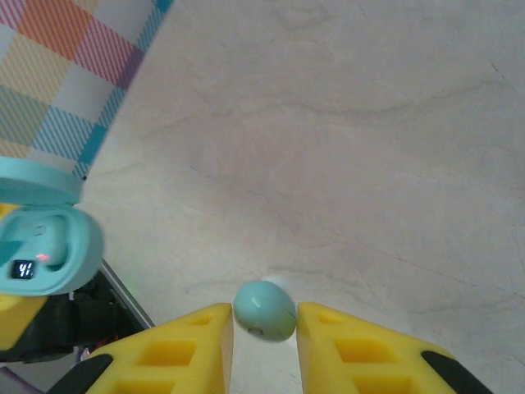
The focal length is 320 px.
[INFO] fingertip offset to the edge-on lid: left 8.8 cm, up 2.5 cm and forward 4.2 cm
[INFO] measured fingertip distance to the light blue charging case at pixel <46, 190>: 10.1 cm
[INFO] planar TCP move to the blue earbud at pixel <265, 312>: right 0.0 cm and up 0.7 cm
